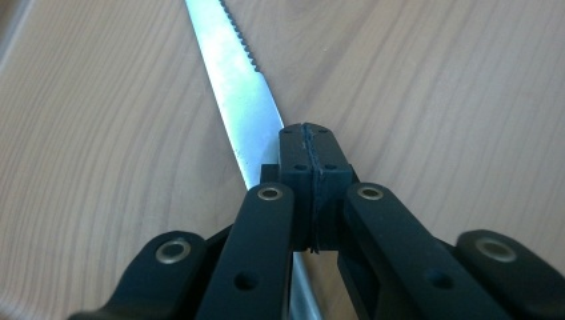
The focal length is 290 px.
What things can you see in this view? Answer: I can see a metal knife with a serrated edge, a wood-grain surface and my black gripper.
How far away from the viewer does the spot at (379, 159) sit? Tell me briefly. Answer: It's roughly 10.9 cm from the lens.
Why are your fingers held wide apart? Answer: They aren't wide apart; the tips of my fingers are closed together.
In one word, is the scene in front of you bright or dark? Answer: Bright
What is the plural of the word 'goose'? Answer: The plural of 'goose' is 'geese'.
Determine whether the knife at (235, 74) is located at a distance greater than 20 cm from the camera. Write 1 for yes and 0 for no. Answer: 0
